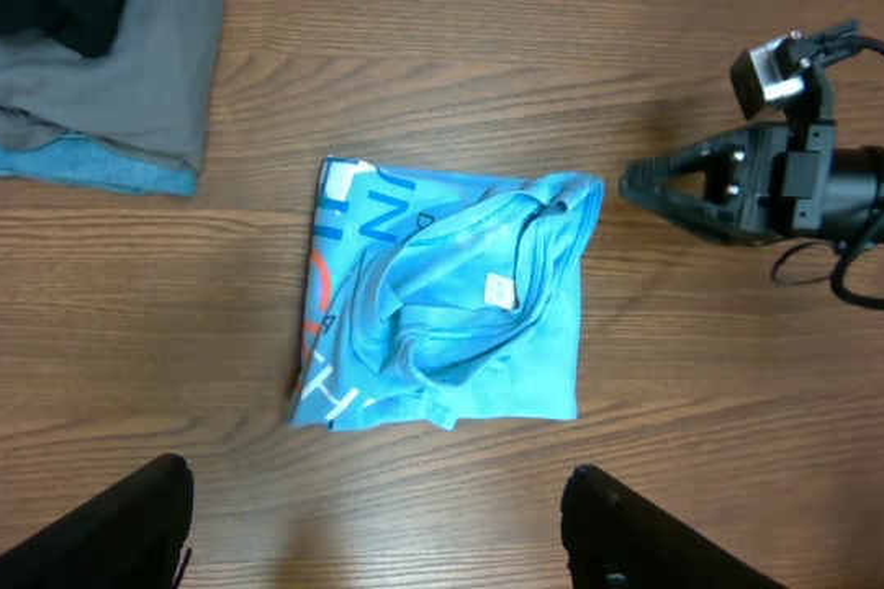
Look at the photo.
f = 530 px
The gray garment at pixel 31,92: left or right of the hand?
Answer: left
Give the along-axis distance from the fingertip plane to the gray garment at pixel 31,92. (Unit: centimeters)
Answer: about 28.1 centimeters
